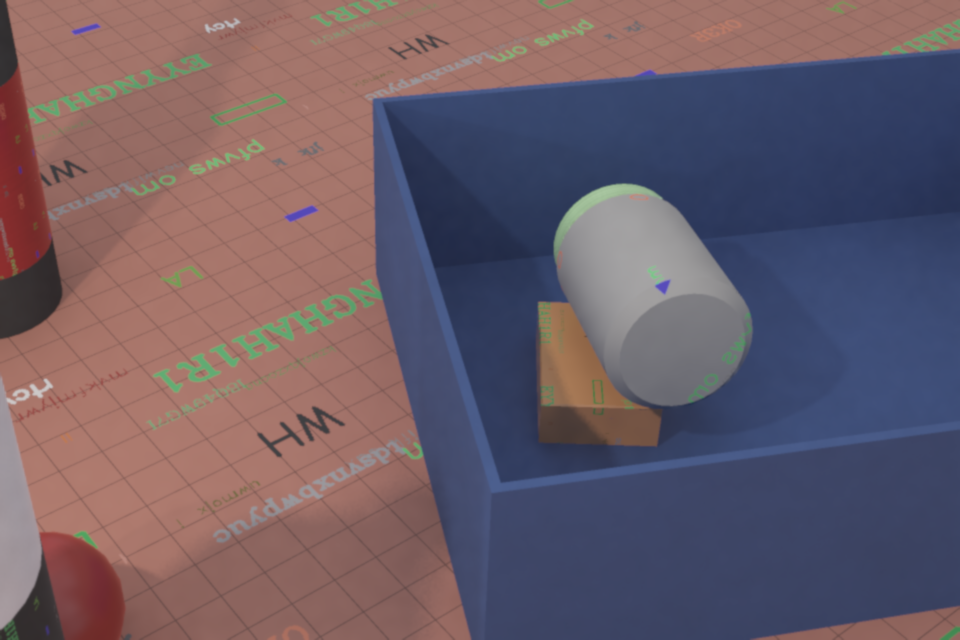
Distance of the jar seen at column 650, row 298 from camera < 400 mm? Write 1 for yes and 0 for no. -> 0
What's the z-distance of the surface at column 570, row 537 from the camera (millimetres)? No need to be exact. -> 592
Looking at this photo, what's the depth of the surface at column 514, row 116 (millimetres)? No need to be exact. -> 812
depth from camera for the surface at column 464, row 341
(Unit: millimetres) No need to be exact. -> 816
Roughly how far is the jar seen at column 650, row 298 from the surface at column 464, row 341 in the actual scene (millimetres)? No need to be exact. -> 166
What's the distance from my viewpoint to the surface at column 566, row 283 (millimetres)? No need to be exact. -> 751
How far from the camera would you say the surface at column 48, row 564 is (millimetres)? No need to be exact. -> 604
